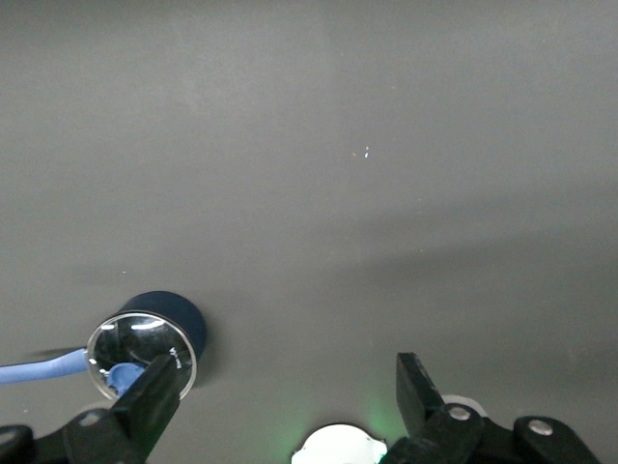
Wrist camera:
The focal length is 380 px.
<question>Which is farther away in this picture, the spot at pixel (x=333, y=362) or the spot at pixel (x=156, y=125)?</question>
<answer>The spot at pixel (x=333, y=362)</answer>
<question>From where this photo was taken, how far away is the spot at pixel (x=600, y=285)? A rough figure will do.</question>
<answer>25 inches</answer>
<question>Range to the blue pot at pixel (x=160, y=329)? A rough figure will do.</question>
<answer>23 inches</answer>
<question>Is the spot at pixel (x=435, y=219) out past 50 inches from the camera? True or false?</question>
<answer>False</answer>
<question>At what distance from the camera does the spot at pixel (x=48, y=24) appear? A rough figure will do.</question>
<answer>21 inches</answer>
<question>From where this photo was taken, how far away is the spot at pixel (x=219, y=160)? A rough figure will do.</question>
<answer>23 inches</answer>
